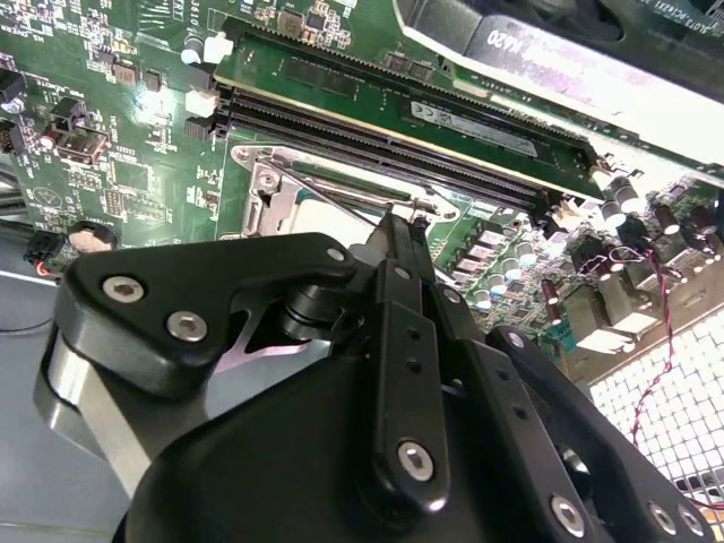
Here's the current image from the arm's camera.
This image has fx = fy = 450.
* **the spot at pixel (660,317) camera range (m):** 0.21
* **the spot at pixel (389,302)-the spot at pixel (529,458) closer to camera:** spot at pixel (529,458)
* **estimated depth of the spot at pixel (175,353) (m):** 0.07
